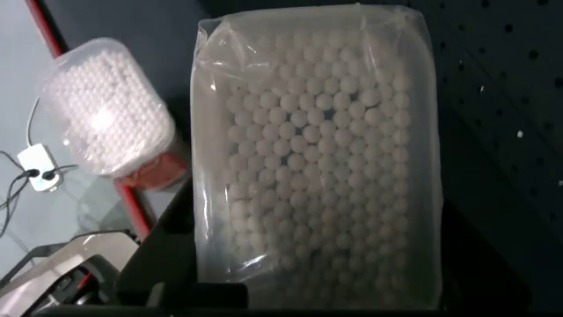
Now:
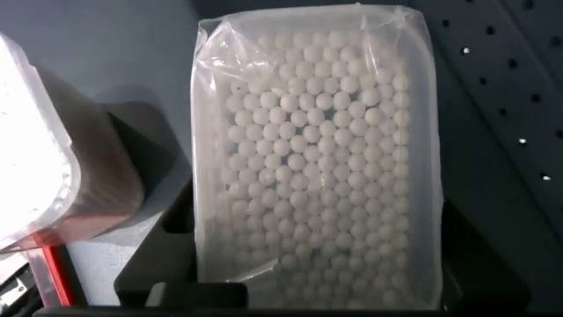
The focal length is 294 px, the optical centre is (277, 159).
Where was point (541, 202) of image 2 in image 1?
[480, 139]
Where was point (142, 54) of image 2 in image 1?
[180, 63]
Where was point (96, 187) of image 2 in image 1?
[177, 137]
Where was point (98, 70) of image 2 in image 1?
[150, 77]
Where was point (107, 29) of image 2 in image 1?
[154, 48]
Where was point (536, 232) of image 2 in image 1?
[479, 161]
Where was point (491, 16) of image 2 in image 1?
[428, 13]
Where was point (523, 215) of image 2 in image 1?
[469, 150]
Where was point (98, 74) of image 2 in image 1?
[150, 80]
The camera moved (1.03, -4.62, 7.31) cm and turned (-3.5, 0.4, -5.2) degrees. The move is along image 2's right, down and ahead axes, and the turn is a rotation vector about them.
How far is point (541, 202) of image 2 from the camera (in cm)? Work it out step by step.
Same point in image 1: (480, 139)
Lens distortion: small
Without the rotation = (480, 139) rotated by (3.5, -0.4, 5.2) degrees = (480, 139)
Disparity in y = 139 - 202 = -63 px
Pixels from centre = 139 - 159 = -20 px
Depth = (focal length * move down - pixels from centre * move ahead) / disparity = (294 * (-4.62) - (-20) * 7.31) / (-63) = (-1358.28 - (-146.2)) / (-63) = -1212.08 / (-63) = 19.2 cm
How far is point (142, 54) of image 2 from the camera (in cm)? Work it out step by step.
Same point in image 1: (180, 63)
Lens distortion: small
Without the rotation = (180, 63) rotated by (3.5, -0.4, 5.2) degrees = (186, 34)
Disparity in x = 186 - 142 = 44 px
Pixels from centre = 186 - 277 = -91 px
Depth = (focal length * move right - pixels from centre * move ahead) / disparity = (294 * 1.03 - (-91) * 7.31) / 44 = (302.82 - (-665.21)) / 44 = 968.03 / 44 = 22.0 cm
